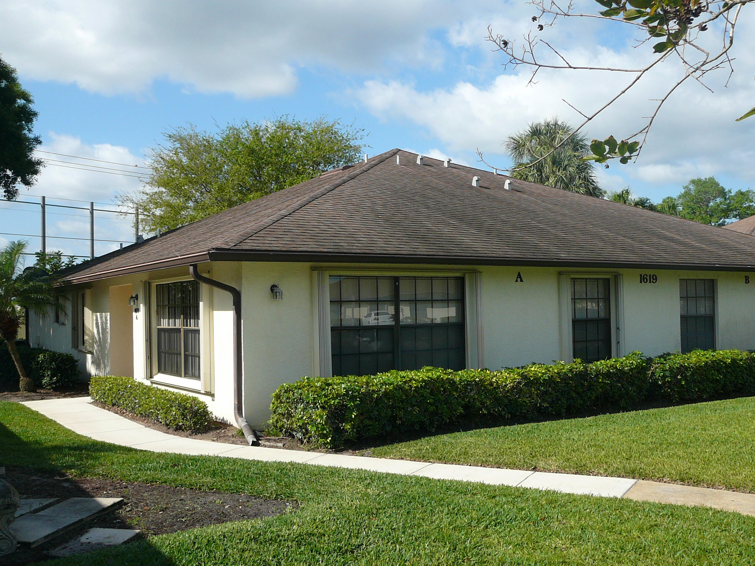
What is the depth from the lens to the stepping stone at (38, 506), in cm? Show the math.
Edge pixels: (16, 510), (58, 498)
True size parallel to the image plane ≈ 37.9 cm
Size in the image = √((58 - 16)² + (510 - 498)²) = 44 px
Focal length ≈ 630 px
Depth = focal length × true size / size in the image = 630 × 37.9 / 44 = 542.7 cm
